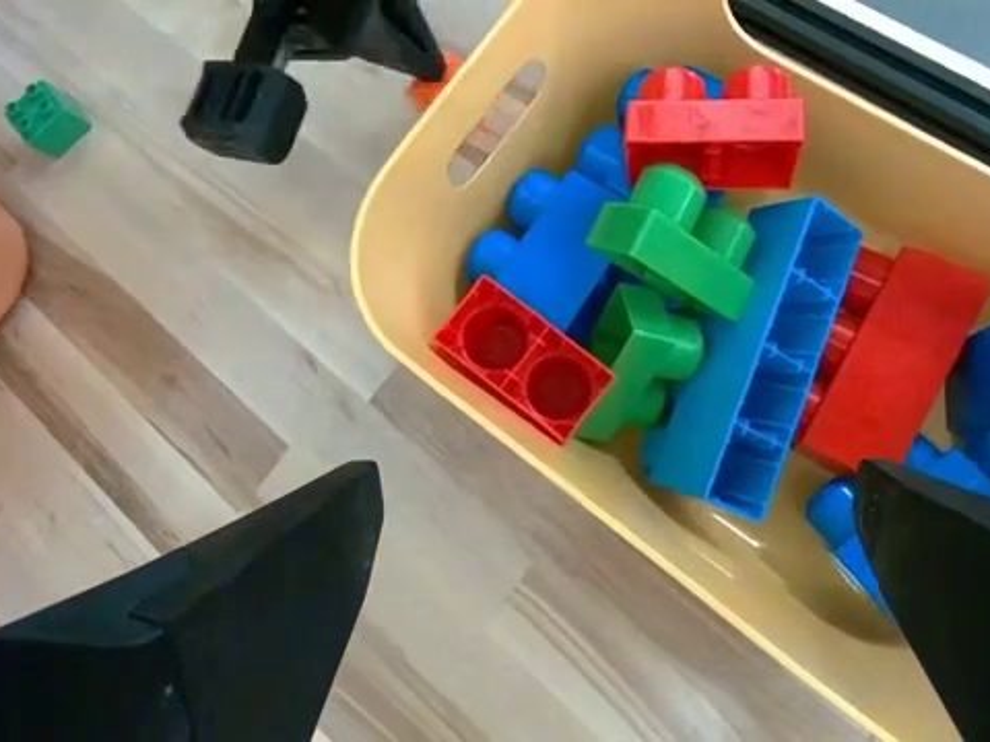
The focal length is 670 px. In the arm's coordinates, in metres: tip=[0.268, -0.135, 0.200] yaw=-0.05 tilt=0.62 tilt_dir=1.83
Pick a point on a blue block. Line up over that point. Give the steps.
Blue block: pixel (716, 454)
Where the gripper would land: (674, 511)
Offset right in the picture ≈ 0.017 m
Offset up in the picture ≈ 0.021 m
Picture right, in the arm's axes = (cos(yaw), sin(yaw)) = (cos(-0.05), sin(-0.05)) = (0.999, -0.050)
Picture up, in the arm's axes = (-sin(yaw), cos(yaw)) = (0.050, 0.999)
Move = offset right × picture right + offset up × picture up = 0.017 × (0.999, -0.050) + 0.021 × (0.050, 0.999) = (0.018, 0.020) m
Goal = tip + move = (0.268, -0.135) + (0.018, 0.020) = (0.286, -0.115) m
Length of the move = √(0.018² + 0.020²) = 0.027 m
Lined up before moving (within 0.02 m)? 0.027 ≥ 0.02, so no
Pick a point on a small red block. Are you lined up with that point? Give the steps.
Small red block: pixel (514, 353)
Where the gripper would land: (674, 511)
Offset right in the picture ≈ -0.058 m
Offset up in the picture ≈ 0.059 m
Picture right, in the arm's axes = (cos(yaw), sin(yaw)) = (cos(-0.05), sin(-0.05)) = (0.999, -0.050)
Picture up, in the arm's axes = (-sin(yaw), cos(yaw)) = (0.050, 0.999)
Move = offset right × picture right + offset up × picture up = -0.058 × (0.999, -0.050) + 0.059 × (0.050, 0.999) = (-0.055, 0.062) m
Goal = tip + move = (0.268, -0.135) + (-0.055, 0.062) = (0.213, -0.073) m
Length of the move = √((-0.055)² + 0.062²) = 0.083 m
Lined up (within 0.02 m)? 0.083 ≥ 0.02, so no
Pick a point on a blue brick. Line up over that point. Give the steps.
Blue brick: pixel (545, 266)
Where the gripper would land: (674, 511)
Offset right in the picture ≈ -0.048 m
Offset up in the picture ≈ 0.096 m
Picture right, in the arm's axes = (cos(yaw), sin(yaw)) = (cos(-0.05), sin(-0.05)) = (0.999, -0.050)
Picture up, in the arm's axes = (-sin(yaw), cos(yaw)) = (0.050, 0.999)
Move = offset right × picture right + offset up × picture up = -0.048 × (0.999, -0.050) + 0.096 × (0.050, 0.999) = (-0.043, 0.098) m
Goal = tip + move = (0.268, -0.135) + (-0.043, 0.098) = (0.225, -0.037) m
Length of the move = √((-0.043)² + 0.098²) = 0.107 m
Lined up before moving (within 0.02 m)? 0.107 ≥ 0.02, so no
